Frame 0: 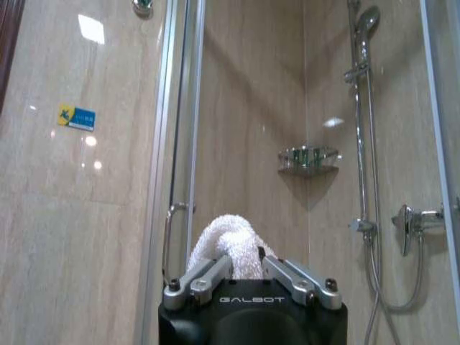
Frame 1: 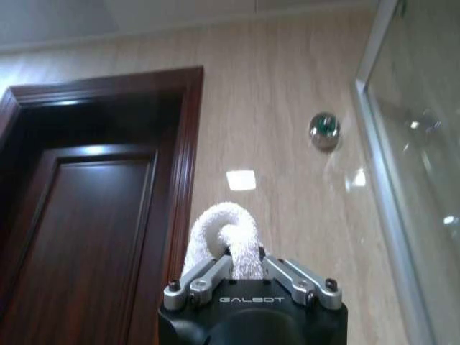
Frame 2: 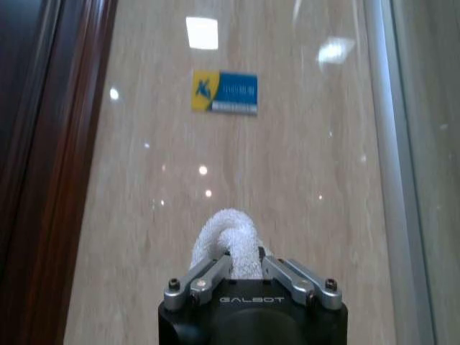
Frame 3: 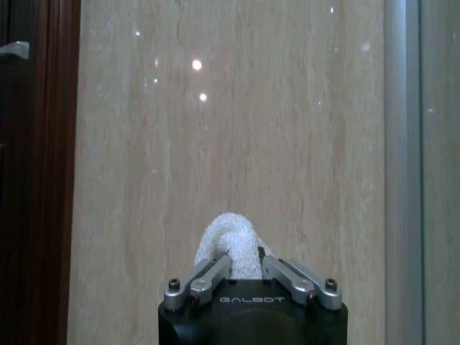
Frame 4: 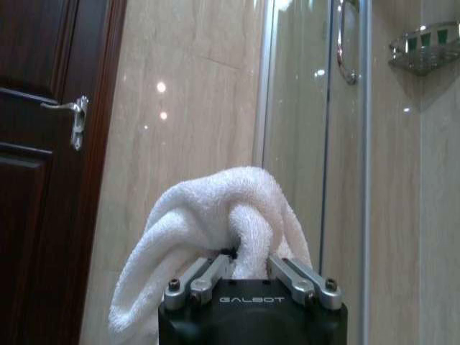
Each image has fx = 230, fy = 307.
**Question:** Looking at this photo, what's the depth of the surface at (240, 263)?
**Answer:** Estimated at 7.4 inches.

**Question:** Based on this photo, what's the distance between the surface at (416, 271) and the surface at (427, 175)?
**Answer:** Approximately 13.1 inches.

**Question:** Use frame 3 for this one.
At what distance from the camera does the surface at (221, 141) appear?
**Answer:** It's 15.3 inches away.

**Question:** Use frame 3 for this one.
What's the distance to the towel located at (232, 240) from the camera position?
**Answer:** It's roughly 7.1 inches from the lens.

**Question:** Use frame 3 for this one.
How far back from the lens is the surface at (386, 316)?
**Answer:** 14.7 inches from the camera.

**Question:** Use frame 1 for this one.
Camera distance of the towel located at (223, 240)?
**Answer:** The depth is 7.5 inches.

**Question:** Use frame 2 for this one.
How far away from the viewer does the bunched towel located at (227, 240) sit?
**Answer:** Its depth is about 7.3 inches.

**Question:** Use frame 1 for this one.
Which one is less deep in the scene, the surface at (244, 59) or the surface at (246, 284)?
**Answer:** Going with the surface at (246, 284).

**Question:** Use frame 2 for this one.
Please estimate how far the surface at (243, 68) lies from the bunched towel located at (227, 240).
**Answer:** About 13.7 inches, straight-line.

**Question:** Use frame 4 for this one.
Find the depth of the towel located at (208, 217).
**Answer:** 8.3 inches.

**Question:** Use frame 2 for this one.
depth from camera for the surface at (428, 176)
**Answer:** The depth is 15.9 inches.

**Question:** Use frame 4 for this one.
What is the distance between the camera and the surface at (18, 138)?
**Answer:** That's 31.8 inches.

